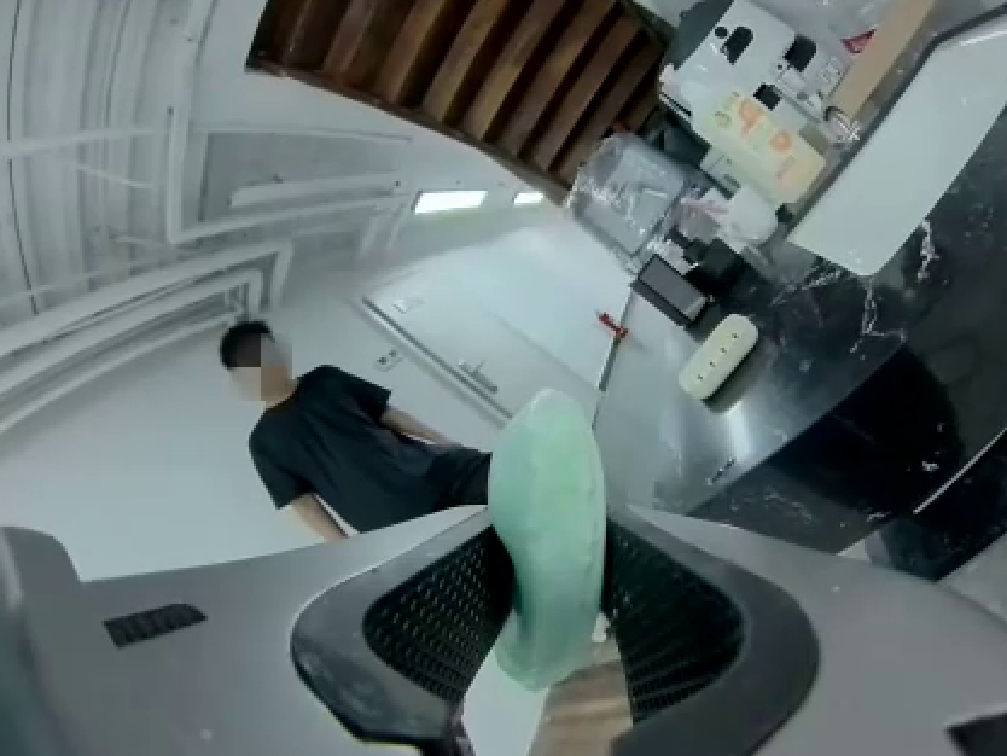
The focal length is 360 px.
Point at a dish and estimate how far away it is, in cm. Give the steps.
Pixel: (728, 351)
Endpoints: (685, 393), (750, 321)
Size in pixels = √((750 - 685)² + (393 - 321)²) = 97 px
Physical size ≈ 10.6 cm
Distance = focal length · physical size / size in pixels = 360 · 10.6 / 97 = 39.3 cm
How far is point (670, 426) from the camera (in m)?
0.421
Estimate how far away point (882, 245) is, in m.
0.253
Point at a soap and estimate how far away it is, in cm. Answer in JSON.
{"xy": [551, 527], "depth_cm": 8.5}
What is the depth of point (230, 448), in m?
1.277
